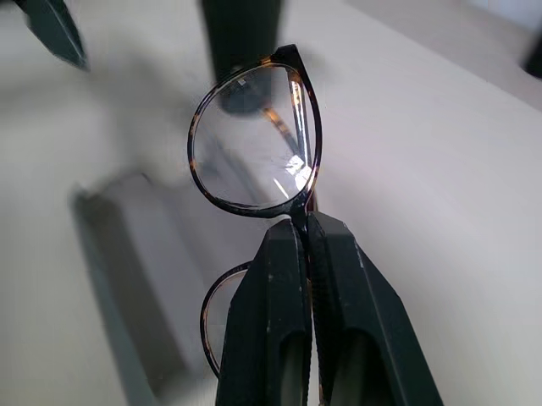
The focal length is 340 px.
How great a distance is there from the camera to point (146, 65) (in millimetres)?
374

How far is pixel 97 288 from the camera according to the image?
8.43 inches

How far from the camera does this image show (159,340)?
19.5 centimetres

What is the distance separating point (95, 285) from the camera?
0.215m

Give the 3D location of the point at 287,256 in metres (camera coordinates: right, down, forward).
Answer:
(0.004, 0.012, 0.072)

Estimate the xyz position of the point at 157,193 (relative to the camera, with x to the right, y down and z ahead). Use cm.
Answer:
(-8.6, -0.7, 26.1)

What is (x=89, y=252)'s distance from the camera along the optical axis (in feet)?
0.752

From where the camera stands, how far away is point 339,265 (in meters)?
0.068

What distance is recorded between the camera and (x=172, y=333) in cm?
19.8

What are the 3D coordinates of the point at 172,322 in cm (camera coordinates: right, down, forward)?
(-5.8, 7.3, 20.2)

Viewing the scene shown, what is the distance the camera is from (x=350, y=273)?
0.219 ft

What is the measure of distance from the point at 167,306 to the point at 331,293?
0.555 ft

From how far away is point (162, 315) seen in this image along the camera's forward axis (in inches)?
8.06
